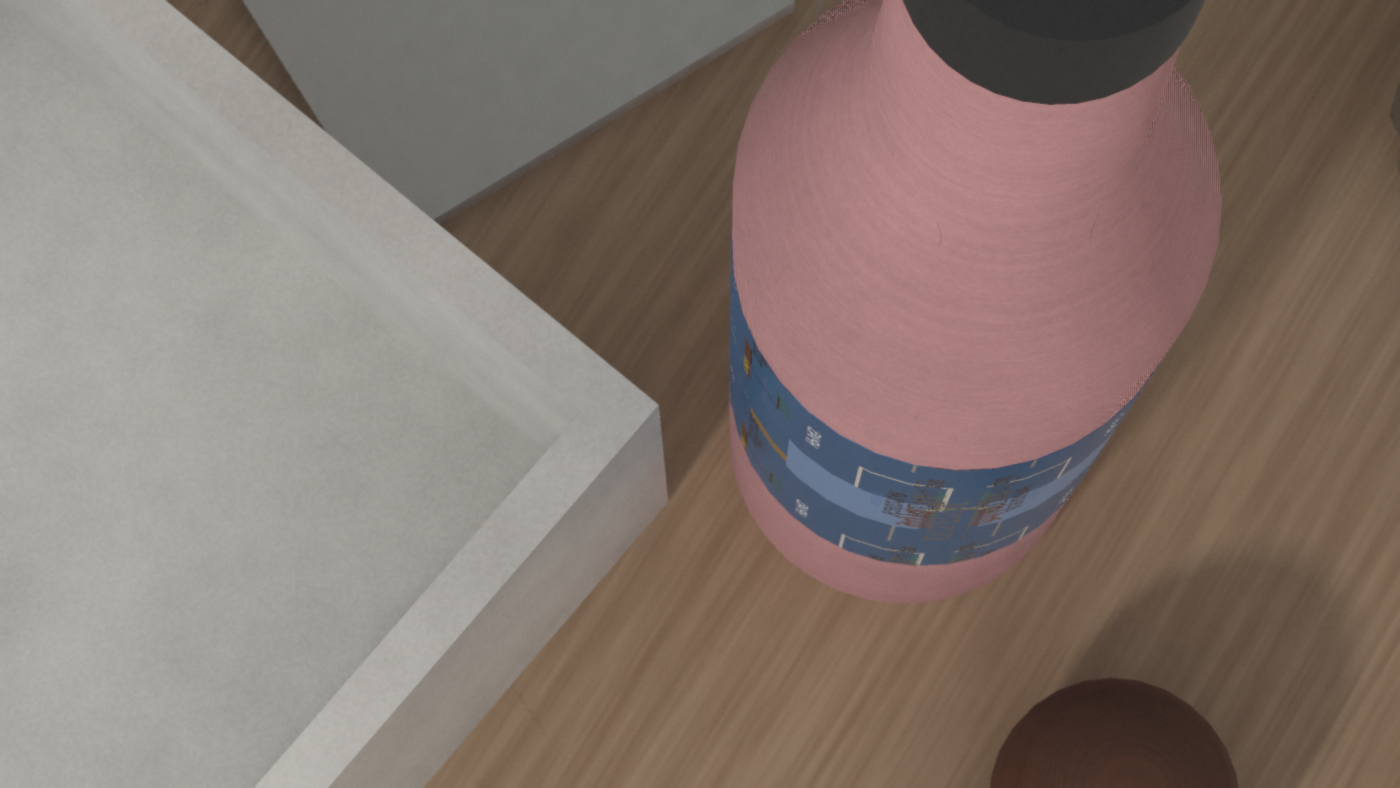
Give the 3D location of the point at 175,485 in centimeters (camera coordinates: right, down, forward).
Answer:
(-9.0, 1.6, 46.0)

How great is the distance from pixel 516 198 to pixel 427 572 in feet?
0.225

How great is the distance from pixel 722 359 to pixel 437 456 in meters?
0.052

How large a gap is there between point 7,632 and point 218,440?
4.8 centimetres

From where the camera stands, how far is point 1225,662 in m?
0.455

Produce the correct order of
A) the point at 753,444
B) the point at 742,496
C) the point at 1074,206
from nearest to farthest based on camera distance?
the point at 1074,206 → the point at 753,444 → the point at 742,496

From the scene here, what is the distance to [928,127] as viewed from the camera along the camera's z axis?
0.893 feet

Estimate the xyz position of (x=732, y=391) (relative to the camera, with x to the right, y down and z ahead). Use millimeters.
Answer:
(5, 0, 413)

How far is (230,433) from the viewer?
0.462 metres

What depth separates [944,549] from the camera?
405 millimetres

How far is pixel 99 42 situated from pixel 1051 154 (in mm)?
210

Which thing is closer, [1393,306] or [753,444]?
[753,444]

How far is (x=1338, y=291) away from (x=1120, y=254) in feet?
0.595

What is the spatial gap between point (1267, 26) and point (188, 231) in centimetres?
19.5

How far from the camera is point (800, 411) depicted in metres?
0.352

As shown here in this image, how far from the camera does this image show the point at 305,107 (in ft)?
1.571

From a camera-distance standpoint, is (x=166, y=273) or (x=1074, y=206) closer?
(x=1074, y=206)

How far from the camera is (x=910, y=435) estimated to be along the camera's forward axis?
1.087 feet

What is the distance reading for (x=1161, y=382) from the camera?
46.6 cm

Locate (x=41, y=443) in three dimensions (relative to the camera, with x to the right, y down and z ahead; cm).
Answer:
(-11.3, 0.9, 46.2)

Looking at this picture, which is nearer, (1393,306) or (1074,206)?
(1074,206)

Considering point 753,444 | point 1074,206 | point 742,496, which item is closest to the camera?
point 1074,206

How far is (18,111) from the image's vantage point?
0.476 metres
